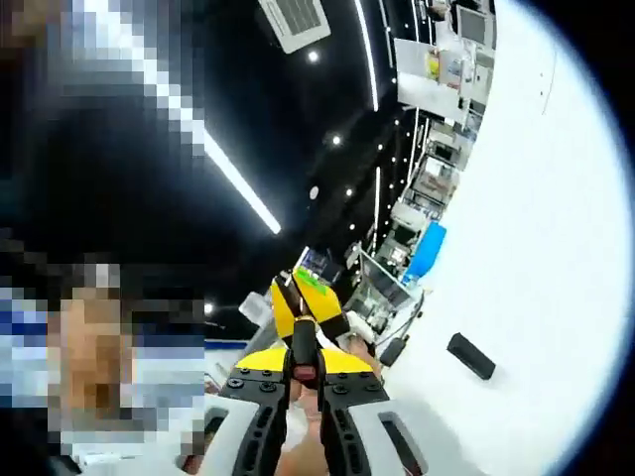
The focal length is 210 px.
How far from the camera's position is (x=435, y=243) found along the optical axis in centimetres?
79.7

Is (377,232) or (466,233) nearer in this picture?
(466,233)

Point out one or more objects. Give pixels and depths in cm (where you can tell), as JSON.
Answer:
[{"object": "white table", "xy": [556, 297]}, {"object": "cap", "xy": [304, 347]}, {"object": "small dark block", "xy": [470, 355], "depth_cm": 10.3}]

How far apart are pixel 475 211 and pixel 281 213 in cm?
331.9

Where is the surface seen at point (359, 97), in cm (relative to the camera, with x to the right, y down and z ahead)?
(103.3, -307.2, 332.1)

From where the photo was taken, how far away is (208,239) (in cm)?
271.1

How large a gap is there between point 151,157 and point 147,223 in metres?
0.777

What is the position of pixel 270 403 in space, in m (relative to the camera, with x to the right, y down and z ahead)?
(-0.014, 0.057, 0.061)

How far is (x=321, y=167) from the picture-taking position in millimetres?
3665

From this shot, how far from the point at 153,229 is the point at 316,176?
2841mm

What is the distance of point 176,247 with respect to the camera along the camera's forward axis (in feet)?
7.749

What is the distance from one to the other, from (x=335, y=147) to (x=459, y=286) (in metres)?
3.909

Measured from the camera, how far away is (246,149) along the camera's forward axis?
2.434 meters

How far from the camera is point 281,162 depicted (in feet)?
9.754

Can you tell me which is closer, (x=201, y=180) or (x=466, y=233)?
(x=466, y=233)

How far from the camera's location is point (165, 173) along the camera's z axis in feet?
5.820

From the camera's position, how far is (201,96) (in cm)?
155.3
